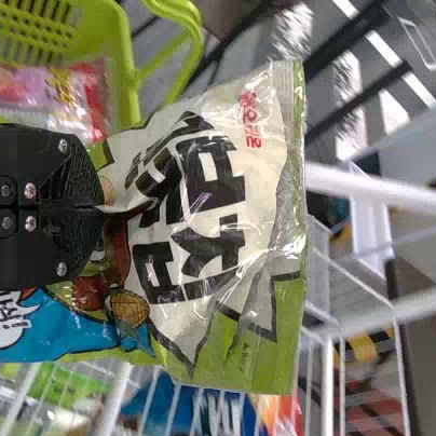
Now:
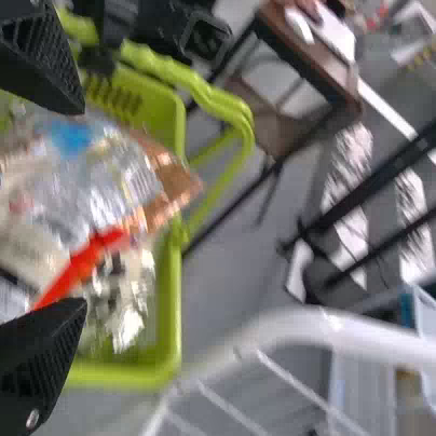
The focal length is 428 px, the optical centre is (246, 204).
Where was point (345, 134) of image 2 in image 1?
[286, 12]
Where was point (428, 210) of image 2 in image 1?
[364, 91]
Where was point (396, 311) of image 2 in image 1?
hidden
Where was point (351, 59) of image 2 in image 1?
out of view
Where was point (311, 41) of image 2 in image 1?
out of view
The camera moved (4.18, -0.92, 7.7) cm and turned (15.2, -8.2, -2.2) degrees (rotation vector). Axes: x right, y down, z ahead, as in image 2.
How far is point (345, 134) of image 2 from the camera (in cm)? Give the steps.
Match in image 1: (286, 12)
Lens distortion: small
With the camera's turn undone = (286, 12) rotated by (-15.2, 8.2, 2.2) degrees = (349, 136)
Disparity in x = 349 − 345 = 4 px, too small to triangulate
Depth ≈ 367.7 cm
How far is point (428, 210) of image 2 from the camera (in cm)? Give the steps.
Match in image 1: (364, 91)
Lens distortion: small
With the camera's turn undone = (364, 91) rotated by (-15.2, 8.2, 2.2) degrees = (430, 210)
Disparity in x = 430 − 428 = 2 px, too small to triangulate
Depth ≈ 179.2 cm
